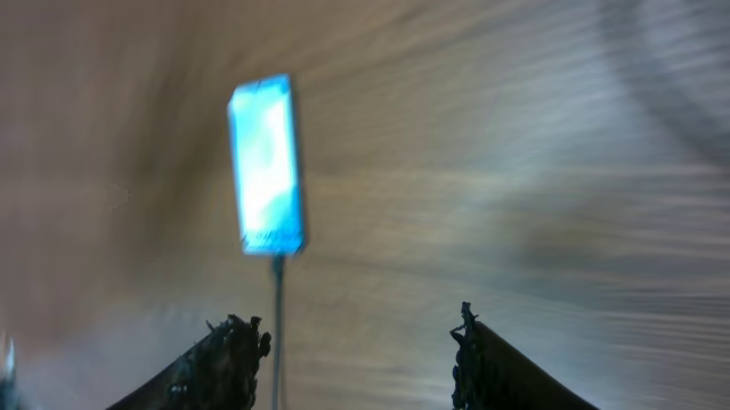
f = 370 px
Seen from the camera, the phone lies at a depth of 34.5 cm.
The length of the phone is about 16.8 cm.
